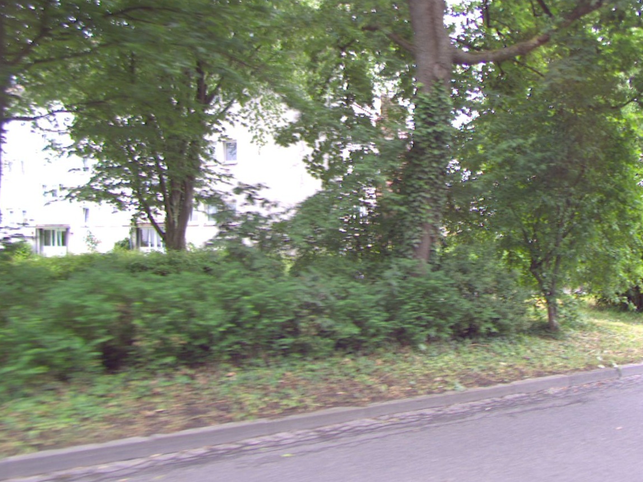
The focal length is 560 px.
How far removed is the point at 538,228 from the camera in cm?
919

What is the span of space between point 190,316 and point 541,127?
6.66 metres

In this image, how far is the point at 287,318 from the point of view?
5.97 metres

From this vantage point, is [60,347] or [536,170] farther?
[536,170]

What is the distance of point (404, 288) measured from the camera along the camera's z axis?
6962mm

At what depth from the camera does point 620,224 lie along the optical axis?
9.47 metres

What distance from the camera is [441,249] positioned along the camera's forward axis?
28.9ft

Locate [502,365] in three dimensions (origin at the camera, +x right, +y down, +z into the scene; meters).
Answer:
(2.22, 1.47, 6.77)

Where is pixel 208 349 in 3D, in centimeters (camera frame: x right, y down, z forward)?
(-121, 111, 594)

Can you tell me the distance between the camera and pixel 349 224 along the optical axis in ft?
25.7

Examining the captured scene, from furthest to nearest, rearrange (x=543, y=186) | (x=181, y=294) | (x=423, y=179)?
(x=543, y=186) → (x=423, y=179) → (x=181, y=294)

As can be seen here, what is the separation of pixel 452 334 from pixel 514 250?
12.5 feet

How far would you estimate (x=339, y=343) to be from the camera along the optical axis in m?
6.64

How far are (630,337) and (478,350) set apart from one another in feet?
10.7

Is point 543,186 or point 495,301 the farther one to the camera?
point 543,186

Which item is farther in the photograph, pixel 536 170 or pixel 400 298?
pixel 536 170

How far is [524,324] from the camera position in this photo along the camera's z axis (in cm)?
919

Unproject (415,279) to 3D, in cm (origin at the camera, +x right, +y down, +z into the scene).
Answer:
(117, 46, 693)

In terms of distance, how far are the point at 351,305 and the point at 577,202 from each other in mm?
5543

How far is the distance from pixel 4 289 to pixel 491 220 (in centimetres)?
658

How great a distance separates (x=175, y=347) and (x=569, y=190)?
632 centimetres

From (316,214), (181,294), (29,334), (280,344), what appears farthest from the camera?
(316,214)

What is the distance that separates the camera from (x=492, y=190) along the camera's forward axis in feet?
28.5
